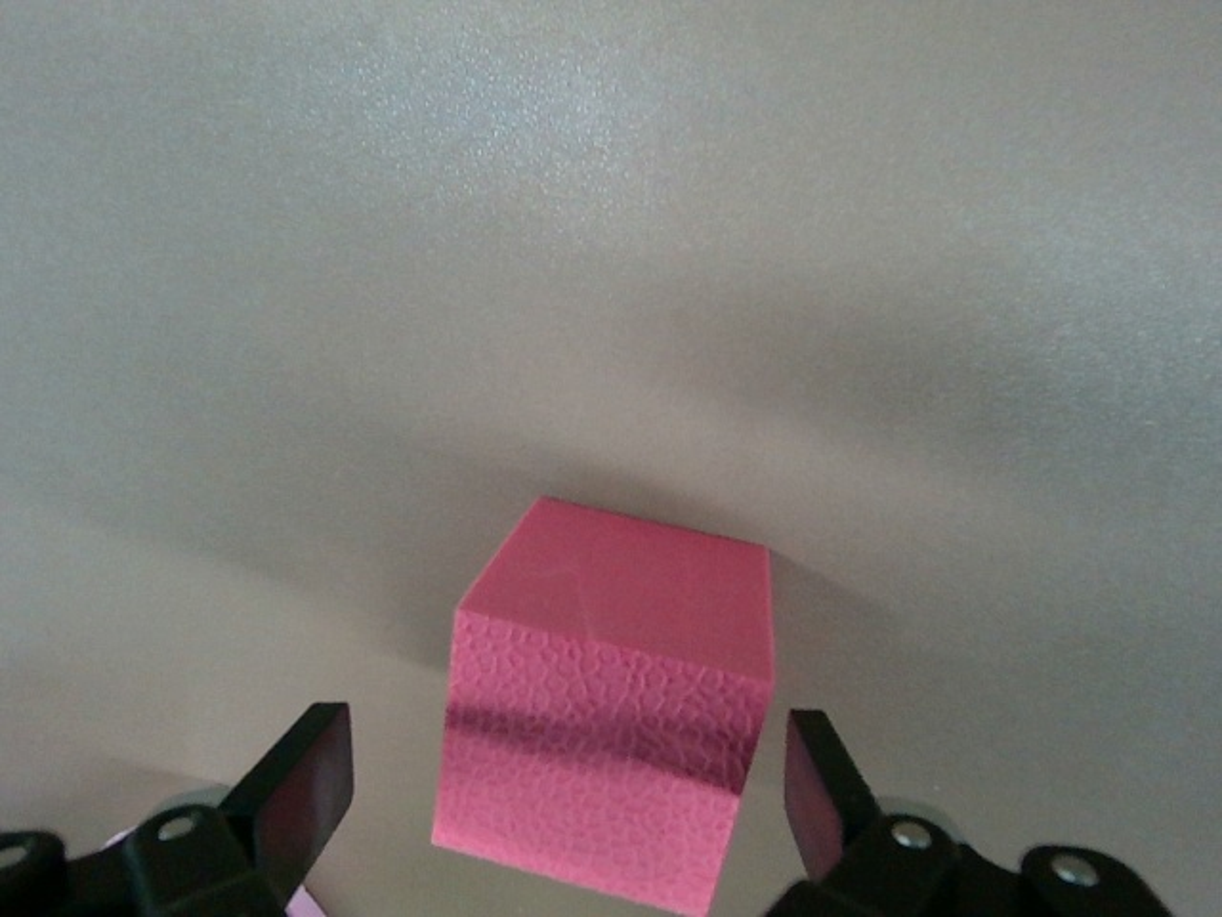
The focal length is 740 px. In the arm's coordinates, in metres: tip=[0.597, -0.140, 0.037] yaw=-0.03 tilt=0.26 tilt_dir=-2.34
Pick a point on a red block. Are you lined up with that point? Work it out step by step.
Red block: pixel (611, 738)
Going straight down, the gripper lands at: (570, 746)
Error right in the image: about 0.014 m
Error up in the image: about 0.016 m
Image right, in the arm's axes = (cos(yaw), sin(yaw)) = (cos(-0.03), sin(-0.03)) = (1.000, -0.030)
Image up, in the arm's axes = (-sin(yaw), cos(yaw)) = (0.030, 1.000)
Move = error right * image right + error up * image up = 0.014 * (1.000, -0.030) + 0.016 * (0.030, 1.000) = (0.014, 0.016) m
New position = tip + move = (0.597, -0.140) + (0.014, 0.016) = (0.611, -0.124) m
Length of the move = sqrt(0.014^2 + 0.016^2) = 0.021 m
Lined up (within 0.02 m)? 0.021 >= 0.02, so no
